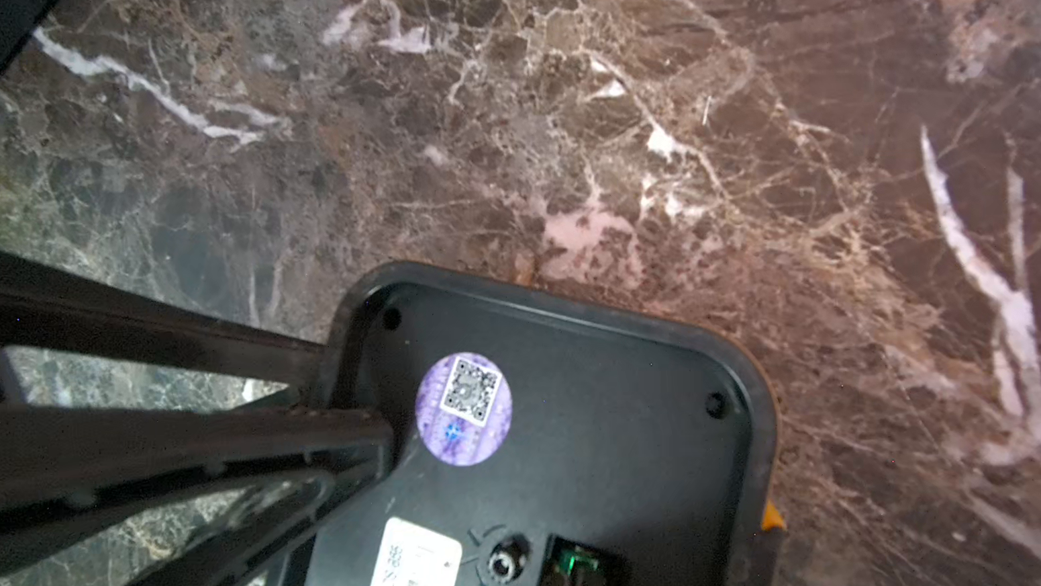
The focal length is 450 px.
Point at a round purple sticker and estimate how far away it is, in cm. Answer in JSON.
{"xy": [464, 394], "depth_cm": 10.0}
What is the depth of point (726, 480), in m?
0.089
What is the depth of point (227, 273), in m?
0.162
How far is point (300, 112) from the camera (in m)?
0.163
